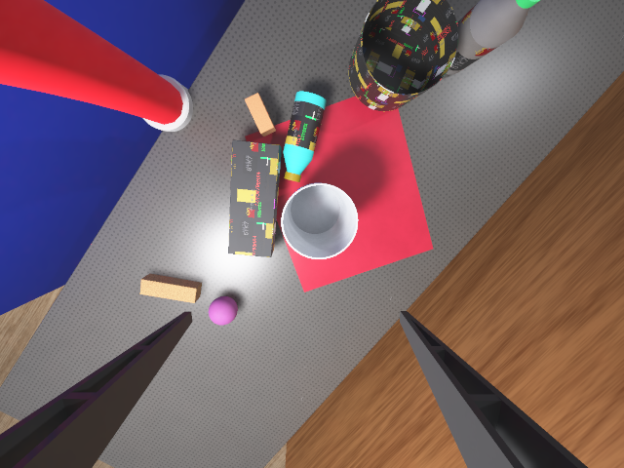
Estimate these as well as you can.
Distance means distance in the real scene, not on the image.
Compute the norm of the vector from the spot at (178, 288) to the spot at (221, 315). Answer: About 102 millimeters.
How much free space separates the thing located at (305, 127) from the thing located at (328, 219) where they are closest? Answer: About 9 millimeters.
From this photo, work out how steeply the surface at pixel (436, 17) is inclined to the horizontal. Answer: About 90°.
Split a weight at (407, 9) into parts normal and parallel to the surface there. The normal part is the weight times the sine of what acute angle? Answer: About 0°.
